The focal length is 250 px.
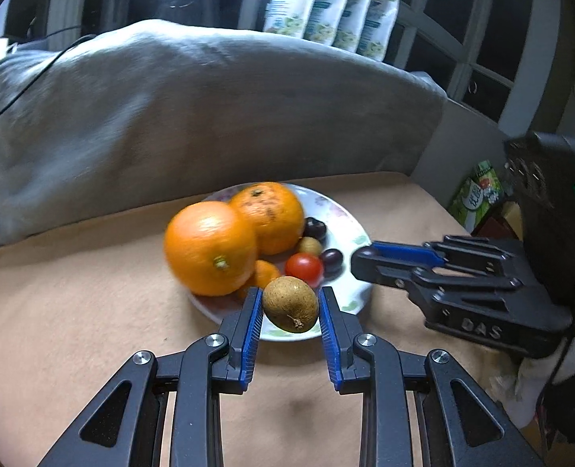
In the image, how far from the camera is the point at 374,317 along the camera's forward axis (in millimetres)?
205

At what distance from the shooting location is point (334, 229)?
0.25 m

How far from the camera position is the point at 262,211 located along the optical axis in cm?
19.8

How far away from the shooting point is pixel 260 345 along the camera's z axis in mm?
172

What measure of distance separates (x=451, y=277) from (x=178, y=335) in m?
0.19

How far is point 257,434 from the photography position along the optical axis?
123mm

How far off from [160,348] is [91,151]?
172 mm

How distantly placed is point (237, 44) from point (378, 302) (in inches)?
10.65

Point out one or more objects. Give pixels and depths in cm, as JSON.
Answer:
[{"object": "grey padded cushion", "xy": [176, 117], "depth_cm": 17.7}, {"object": "red tomato", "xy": [305, 268], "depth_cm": 19.8}, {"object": "green carton", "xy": [477, 193], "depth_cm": 56.0}, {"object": "brown longan-like fruit", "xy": [291, 304], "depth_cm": 10.8}, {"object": "flowered white plate", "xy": [348, 229], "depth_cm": 24.7}]

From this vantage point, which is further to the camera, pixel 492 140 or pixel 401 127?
pixel 492 140

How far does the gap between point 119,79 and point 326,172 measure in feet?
0.90

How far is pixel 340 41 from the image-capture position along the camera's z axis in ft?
1.18

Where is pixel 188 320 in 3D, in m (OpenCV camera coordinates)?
(-0.078, 0.069, 0.175)

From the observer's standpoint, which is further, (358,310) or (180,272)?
(358,310)

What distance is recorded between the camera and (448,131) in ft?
1.27

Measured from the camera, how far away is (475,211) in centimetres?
58.2

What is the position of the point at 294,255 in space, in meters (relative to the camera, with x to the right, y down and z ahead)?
(0.006, 0.019, 0.206)
